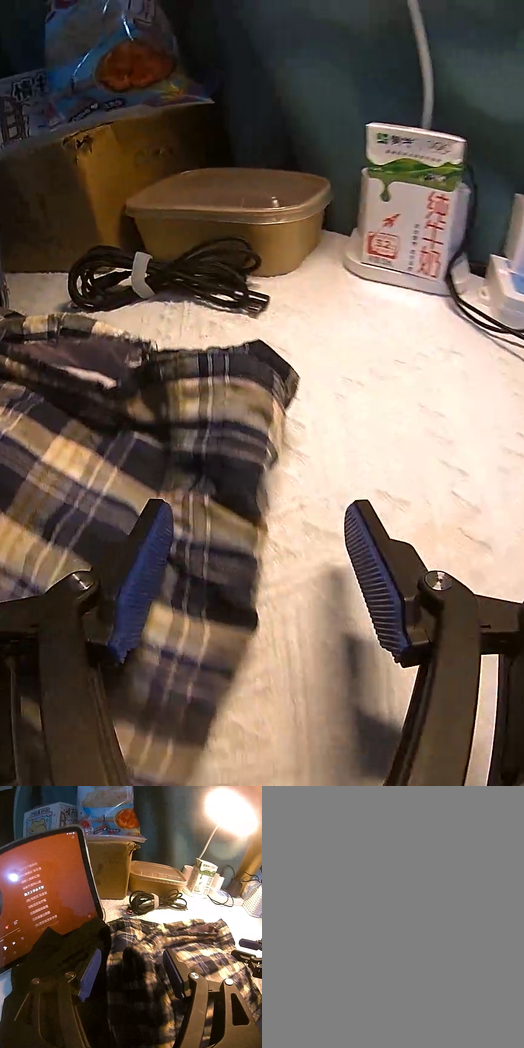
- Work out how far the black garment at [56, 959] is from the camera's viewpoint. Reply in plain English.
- Estimated at 12.4 cm.
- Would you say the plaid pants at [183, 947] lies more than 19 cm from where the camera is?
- No
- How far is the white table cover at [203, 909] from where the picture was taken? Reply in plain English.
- 29.8 cm or so.
